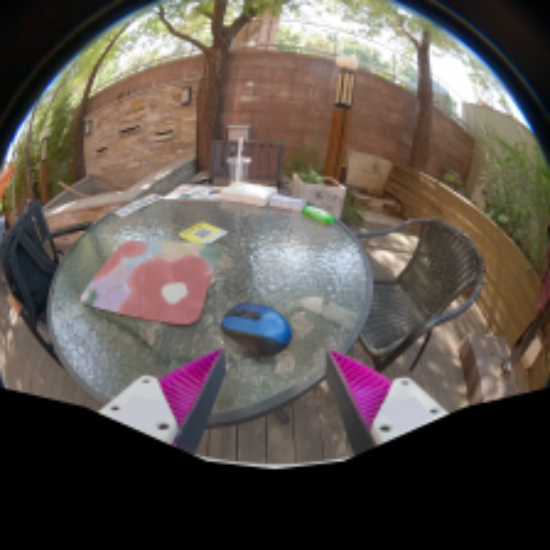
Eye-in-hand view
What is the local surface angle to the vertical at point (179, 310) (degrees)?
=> Roughly 89°
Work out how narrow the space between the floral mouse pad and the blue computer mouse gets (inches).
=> Roughly 1.8 inches
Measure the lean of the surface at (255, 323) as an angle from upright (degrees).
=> Roughly 79°
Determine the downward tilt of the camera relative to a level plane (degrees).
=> Roughly 39°
